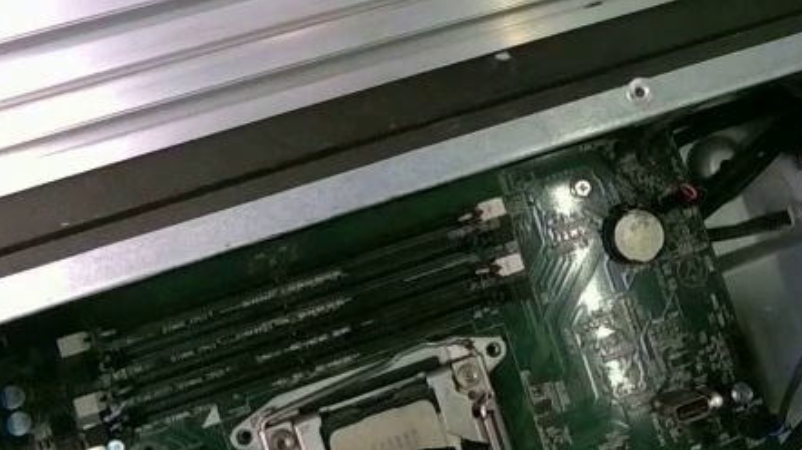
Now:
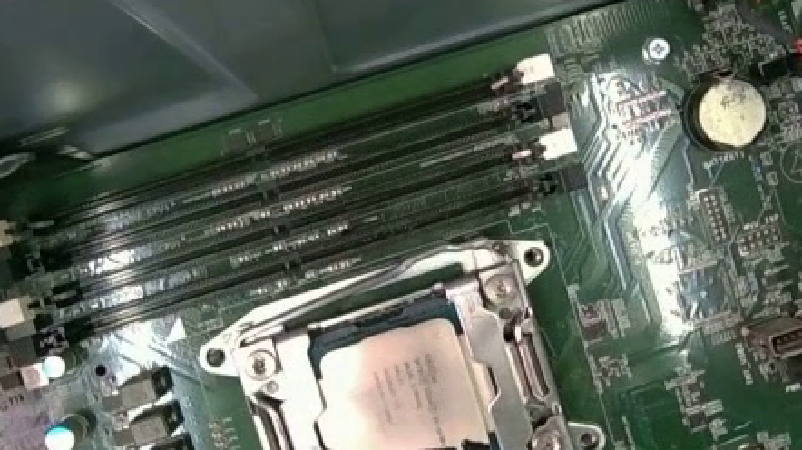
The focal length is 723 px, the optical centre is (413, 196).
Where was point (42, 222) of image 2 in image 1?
[108, 331]
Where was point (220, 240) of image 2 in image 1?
[248, 342]
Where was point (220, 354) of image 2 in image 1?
[247, 435]
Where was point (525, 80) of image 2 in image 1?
[484, 217]
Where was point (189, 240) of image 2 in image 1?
[223, 343]
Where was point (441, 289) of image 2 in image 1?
[423, 377]
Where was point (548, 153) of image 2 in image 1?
[503, 271]
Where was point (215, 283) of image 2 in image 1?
[244, 377]
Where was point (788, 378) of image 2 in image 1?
[692, 440]
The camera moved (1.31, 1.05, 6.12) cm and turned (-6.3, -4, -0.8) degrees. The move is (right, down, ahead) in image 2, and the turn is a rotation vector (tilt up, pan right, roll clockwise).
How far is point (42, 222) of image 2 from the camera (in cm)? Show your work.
In image 1: (108, 331)
Lens distortion: small
Without the rotation = (108, 331) rotated by (6.3, 4, 0.8) degrees = (168, 244)
Shift in x = 168 − 42 = 126 px
Pixels from centre = 168 − 413 = -245 px
Depth = (focal length × move right − pixels from centre × move ahead) / shift = (723 × 1.31 − (-245) × 6.12) / 126 = (947.13 − (-1499.4)) / 126 = 2446.53 / 126 = 19.4 cm
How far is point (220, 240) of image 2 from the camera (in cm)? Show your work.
In image 1: (248, 342)
Lens distortion: small
Without the rotation = (248, 342) rotated by (6.3, 4, 0.8) degrees = (301, 257)
Shift in x = 301 − 220 = 81 px
Pixels from centre = 301 − 413 = -112 px
Depth = (focal length × move right − pixels from centre × move ahead) / shift = (723 × 1.31 − (-112) × 6.12) / 81 = (947.13 − (-685.44)) / 81 = 1632.57 / 81 = 20.2 cm
